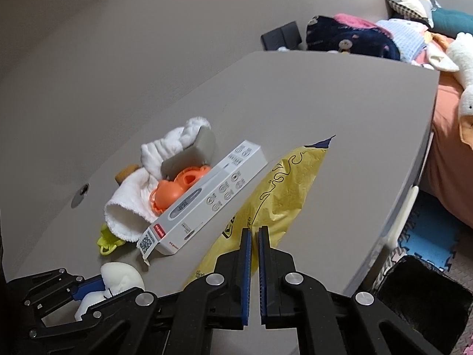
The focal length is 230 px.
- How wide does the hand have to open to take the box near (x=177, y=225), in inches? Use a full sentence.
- The box near (x=177, y=225) measures 1.4 inches across.
